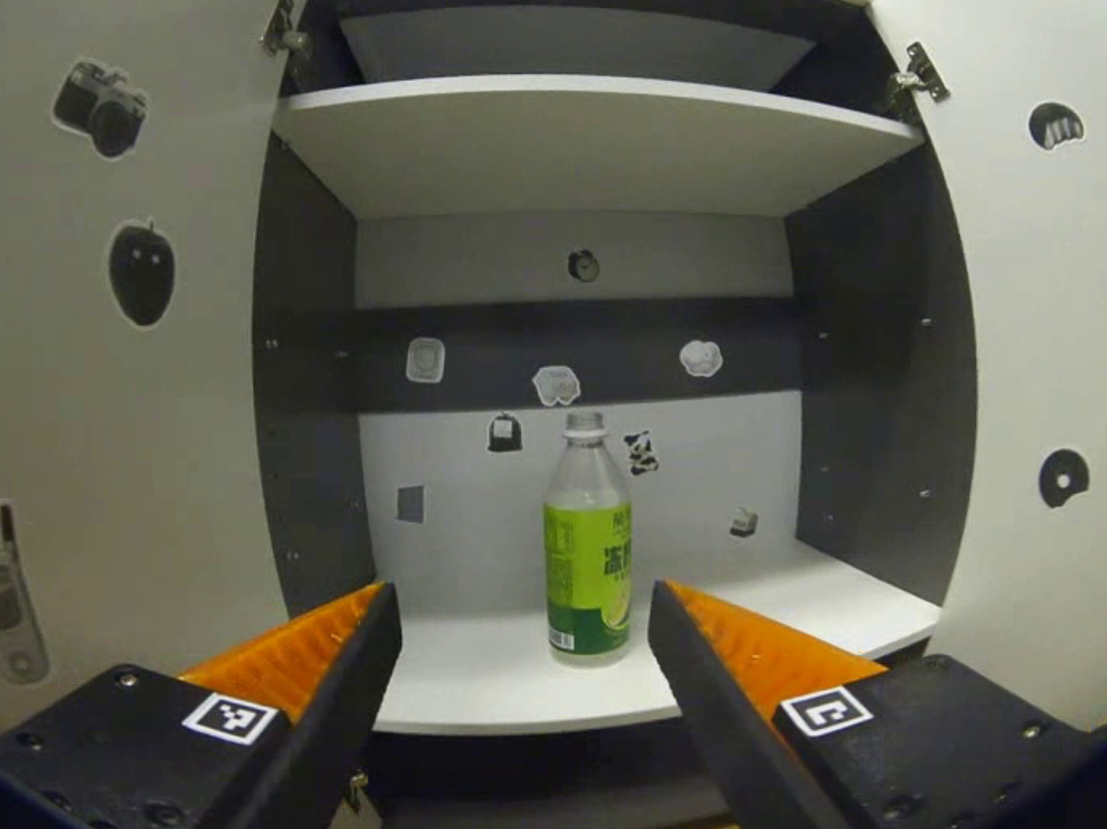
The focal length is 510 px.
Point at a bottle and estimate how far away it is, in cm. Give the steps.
Position in the image: (591, 499)
Opposite edges: (544, 537), (630, 535)
Size in the image = sqrt((630 - 544)^2 + (537 - 535)^2) = 86 px
Real size: about 5.6 cm
Distance = focal length * real size / size in the image = 510 * 5.6 / 86 = 33.2 cm
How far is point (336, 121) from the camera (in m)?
0.298
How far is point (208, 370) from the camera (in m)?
0.197
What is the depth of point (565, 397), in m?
0.515
